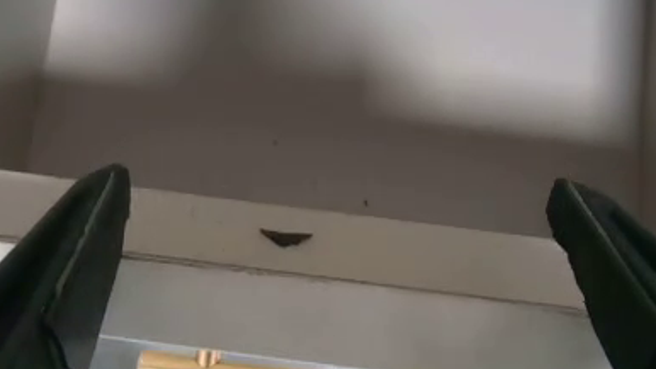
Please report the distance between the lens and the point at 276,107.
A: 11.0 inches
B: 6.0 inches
A
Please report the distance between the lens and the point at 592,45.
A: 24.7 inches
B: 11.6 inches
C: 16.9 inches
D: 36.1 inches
B
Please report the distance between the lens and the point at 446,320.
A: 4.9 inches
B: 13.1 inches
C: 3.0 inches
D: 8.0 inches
A
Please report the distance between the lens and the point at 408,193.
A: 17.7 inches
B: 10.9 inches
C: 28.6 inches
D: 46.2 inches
B
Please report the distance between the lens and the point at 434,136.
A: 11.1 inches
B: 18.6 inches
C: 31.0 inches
A
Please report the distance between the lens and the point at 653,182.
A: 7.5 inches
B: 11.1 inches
B
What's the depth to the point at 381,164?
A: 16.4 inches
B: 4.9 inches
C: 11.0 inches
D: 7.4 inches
C
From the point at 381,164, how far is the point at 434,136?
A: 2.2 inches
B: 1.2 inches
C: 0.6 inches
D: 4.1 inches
B
